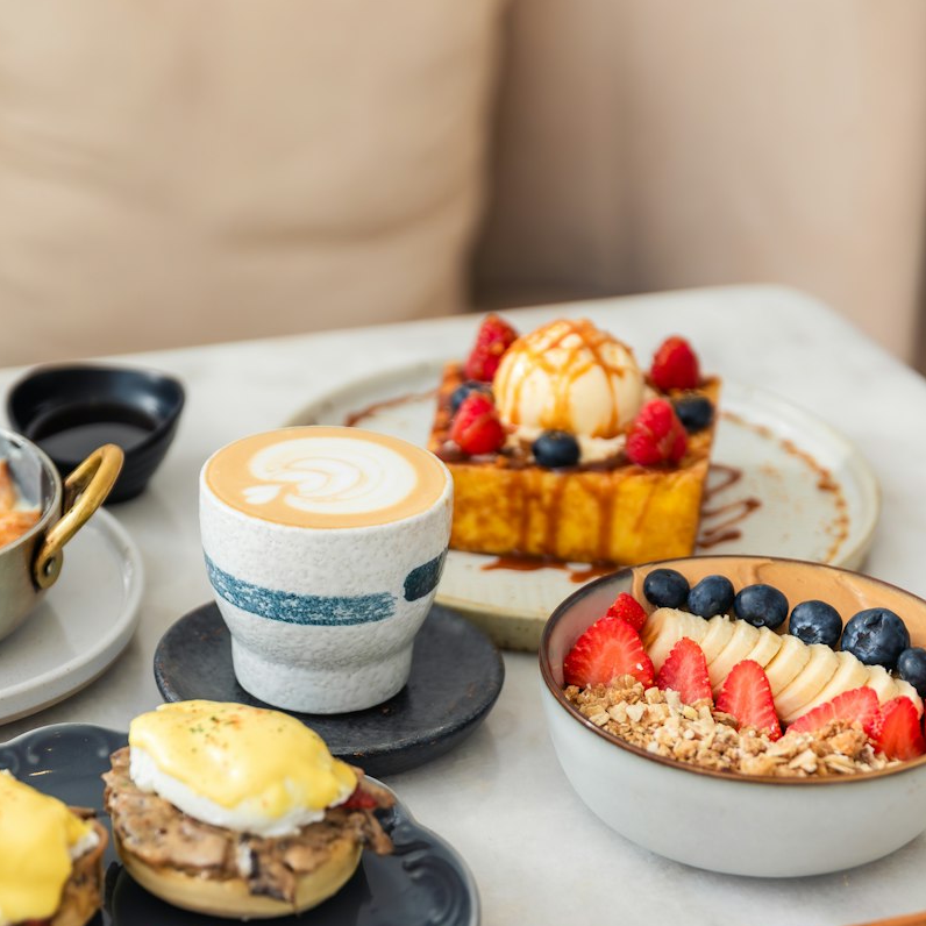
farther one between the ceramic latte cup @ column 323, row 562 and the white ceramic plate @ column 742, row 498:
The white ceramic plate.
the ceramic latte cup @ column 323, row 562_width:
0.09 meters.
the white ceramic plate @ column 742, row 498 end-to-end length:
0.28 meters.
